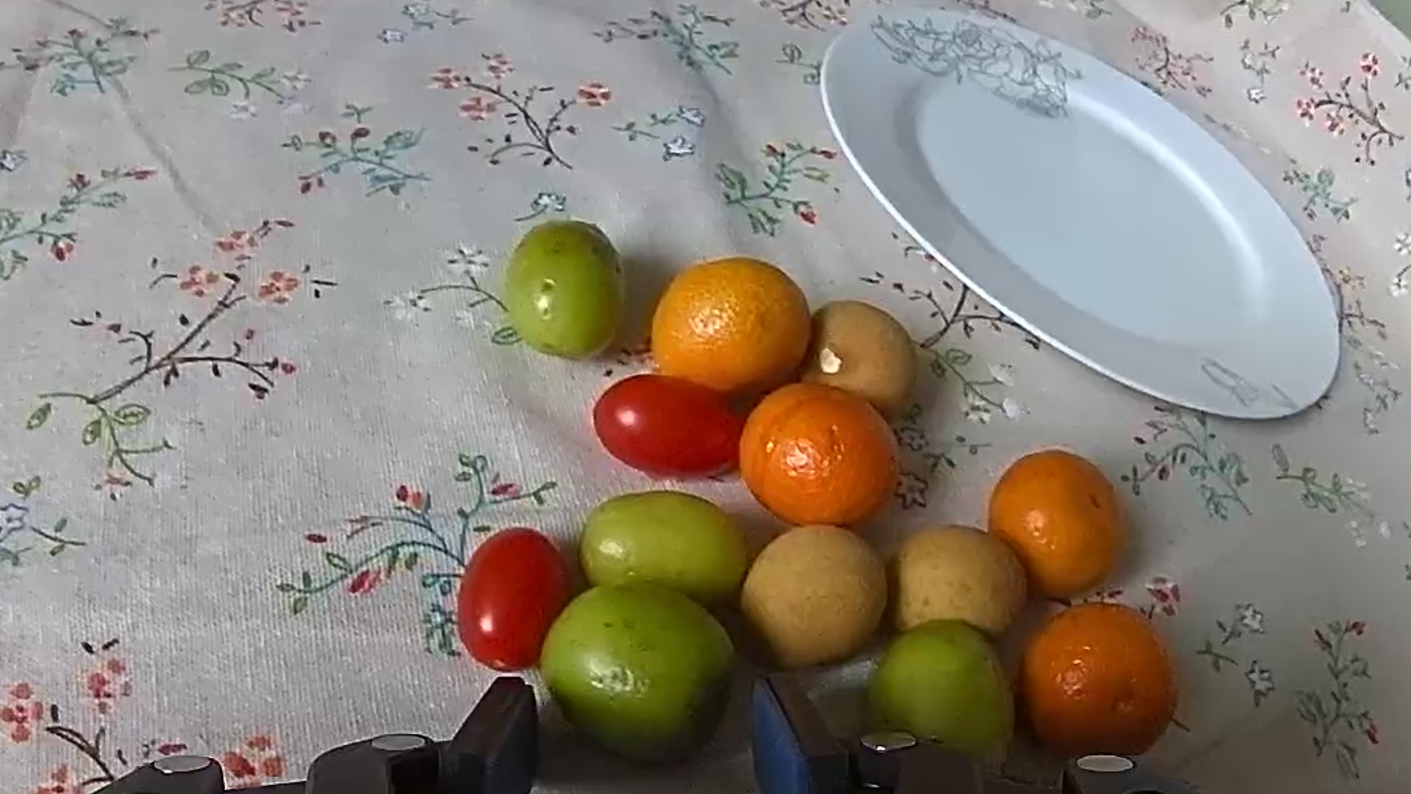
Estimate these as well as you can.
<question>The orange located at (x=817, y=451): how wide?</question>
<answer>0.031m.</answer>
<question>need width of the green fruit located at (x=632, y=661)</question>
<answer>0.030m.</answer>
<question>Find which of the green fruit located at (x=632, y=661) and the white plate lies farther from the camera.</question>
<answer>The white plate.</answer>
